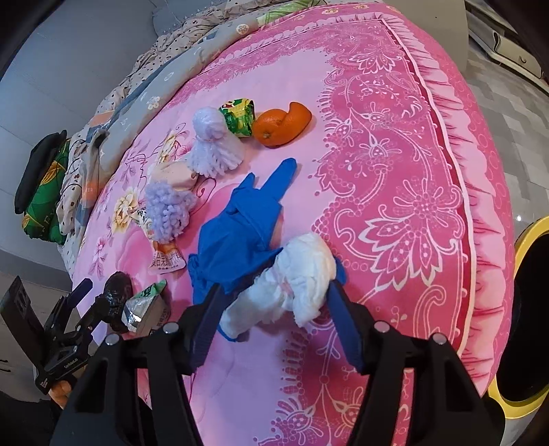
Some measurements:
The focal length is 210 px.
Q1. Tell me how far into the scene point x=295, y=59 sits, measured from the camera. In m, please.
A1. The depth is 0.257 meters.

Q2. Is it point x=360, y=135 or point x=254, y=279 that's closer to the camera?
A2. Point x=254, y=279 is closest.

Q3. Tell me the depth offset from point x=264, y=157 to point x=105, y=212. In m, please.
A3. 0.171 meters farther.

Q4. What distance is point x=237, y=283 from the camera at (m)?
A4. Point x=237, y=283 sits about 0.141 meters away.

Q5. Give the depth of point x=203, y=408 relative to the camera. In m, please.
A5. Estimated at 0.140 meters.

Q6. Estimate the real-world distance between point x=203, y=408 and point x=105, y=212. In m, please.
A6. Looks like 0.477 meters.

